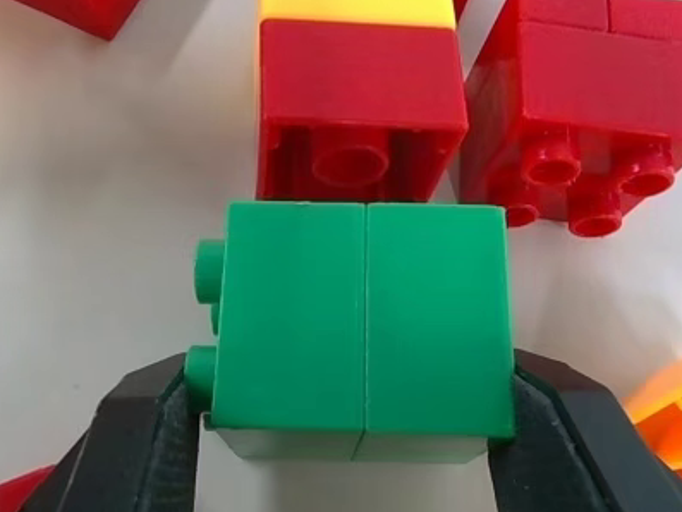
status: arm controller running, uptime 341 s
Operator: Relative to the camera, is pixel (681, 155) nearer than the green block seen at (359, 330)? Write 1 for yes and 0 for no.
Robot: 0
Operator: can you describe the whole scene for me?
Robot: two dark gripper fingers are holding a pair of joined green toy bricks over a pale surface. red bricks sit nearby, one with a yellow piece attached, and something orange is partly visible at the right edge.
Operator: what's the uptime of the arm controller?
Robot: 341 s
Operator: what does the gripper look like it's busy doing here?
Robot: picking up or holding toy bricks
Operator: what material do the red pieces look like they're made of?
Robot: shiny hard plastic
